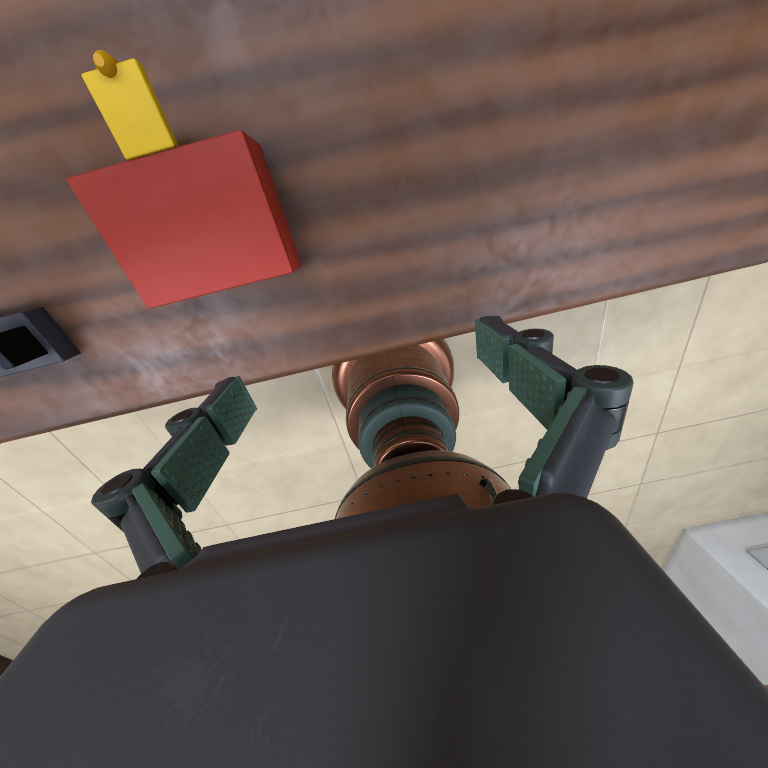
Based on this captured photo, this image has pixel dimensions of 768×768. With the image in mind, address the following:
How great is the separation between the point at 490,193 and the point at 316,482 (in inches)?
65.26

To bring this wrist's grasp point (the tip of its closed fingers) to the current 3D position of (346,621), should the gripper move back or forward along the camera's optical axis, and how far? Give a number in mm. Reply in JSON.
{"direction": "back", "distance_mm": 134}

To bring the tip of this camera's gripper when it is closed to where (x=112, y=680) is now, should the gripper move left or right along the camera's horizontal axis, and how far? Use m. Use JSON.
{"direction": "left", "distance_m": 0.019}

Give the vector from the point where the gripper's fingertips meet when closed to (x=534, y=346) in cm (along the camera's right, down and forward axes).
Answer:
(7.8, -0.5, -4.8)

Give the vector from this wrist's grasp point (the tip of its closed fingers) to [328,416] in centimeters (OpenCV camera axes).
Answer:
(-27.2, 17.8, 129.9)

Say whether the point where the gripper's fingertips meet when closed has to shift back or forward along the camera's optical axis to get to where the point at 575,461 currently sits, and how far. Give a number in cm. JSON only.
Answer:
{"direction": "back", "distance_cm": 9.5}

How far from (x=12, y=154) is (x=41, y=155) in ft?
0.095

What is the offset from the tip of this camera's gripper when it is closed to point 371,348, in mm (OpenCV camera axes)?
(-5, -45, 277)

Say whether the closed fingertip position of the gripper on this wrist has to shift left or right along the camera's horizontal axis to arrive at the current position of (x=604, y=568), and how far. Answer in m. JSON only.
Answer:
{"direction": "right", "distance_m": 0.040}

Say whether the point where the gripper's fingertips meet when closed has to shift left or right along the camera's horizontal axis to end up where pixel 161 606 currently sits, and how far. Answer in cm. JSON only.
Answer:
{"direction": "left", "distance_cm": 1.9}

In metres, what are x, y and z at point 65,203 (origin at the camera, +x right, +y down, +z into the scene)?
(-0.370, -0.210, 0.331)

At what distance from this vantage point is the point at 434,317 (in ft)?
1.408

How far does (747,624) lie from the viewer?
190.5cm

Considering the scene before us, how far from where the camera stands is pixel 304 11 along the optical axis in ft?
0.895

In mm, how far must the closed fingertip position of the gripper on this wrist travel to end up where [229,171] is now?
266

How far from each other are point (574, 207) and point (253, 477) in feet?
5.854

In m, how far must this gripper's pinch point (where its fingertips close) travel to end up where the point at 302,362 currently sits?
0.303

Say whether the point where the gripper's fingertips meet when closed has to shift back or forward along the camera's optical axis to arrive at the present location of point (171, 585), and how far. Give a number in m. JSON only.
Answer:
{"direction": "back", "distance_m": 0.125}

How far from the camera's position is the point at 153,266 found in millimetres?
316

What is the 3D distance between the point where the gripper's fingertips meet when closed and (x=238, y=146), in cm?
27.0
